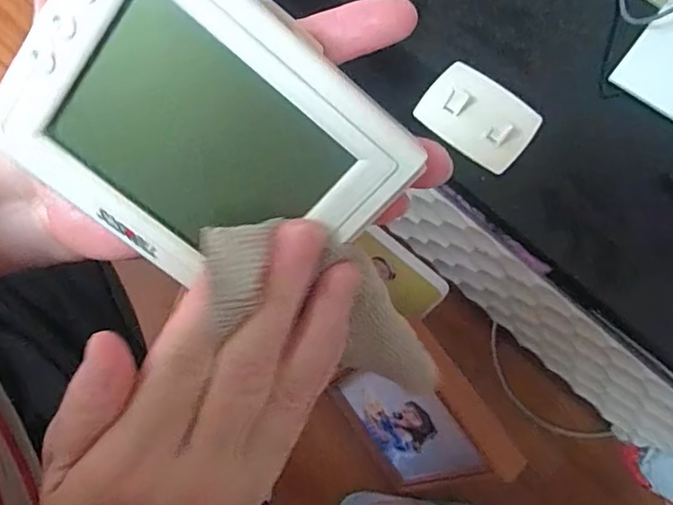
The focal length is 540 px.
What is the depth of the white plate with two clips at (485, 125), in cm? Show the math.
Opposite edges: (431, 84), (524, 151)
Real size ≈ 12.8 cm
Size in pixels = √((524 − 431)² + (151 − 84)²) = 115 px
Depth = focal length × real size / size in pixels = 540 × 12.8 / 115 = 60.1 cm
